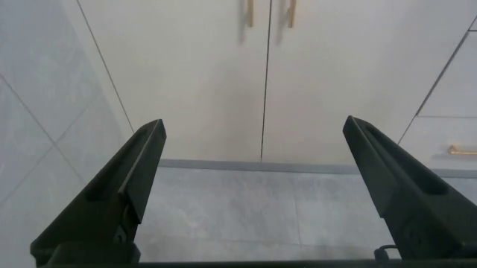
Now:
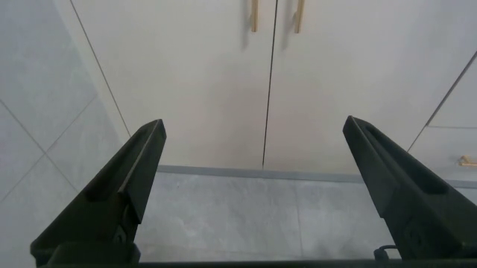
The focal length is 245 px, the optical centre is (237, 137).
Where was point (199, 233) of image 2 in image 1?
[200, 224]
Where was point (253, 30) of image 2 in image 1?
[250, 26]
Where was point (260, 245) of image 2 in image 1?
[260, 234]
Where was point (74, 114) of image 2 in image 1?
[80, 108]
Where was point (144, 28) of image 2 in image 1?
[146, 25]
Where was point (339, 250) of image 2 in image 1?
[336, 238]
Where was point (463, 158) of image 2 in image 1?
[452, 147]
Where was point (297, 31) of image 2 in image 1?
[290, 26]
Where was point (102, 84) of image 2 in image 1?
[107, 80]
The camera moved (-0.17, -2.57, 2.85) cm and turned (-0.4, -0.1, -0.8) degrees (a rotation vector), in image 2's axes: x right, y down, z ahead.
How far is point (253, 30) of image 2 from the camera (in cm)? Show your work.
Match in image 1: (250, 26)
Lens distortion: small
Without the rotation = (250, 26) rotated by (0.4, 0.1, 0.8) degrees = (252, 24)
Shift in y = 24 − 30 = -6 px, too small to triangulate
Depth by eye ≈ 45.0 cm
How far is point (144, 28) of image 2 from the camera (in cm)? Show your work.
Match in image 1: (146, 25)
Lens distortion: small
Without the rotation = (146, 25) rotated by (0.4, 0.1, 0.8) degrees = (148, 22)
Shift in y = 22 − 28 = -6 px, too small to triangulate
Depth by eye ≈ 46.8 cm
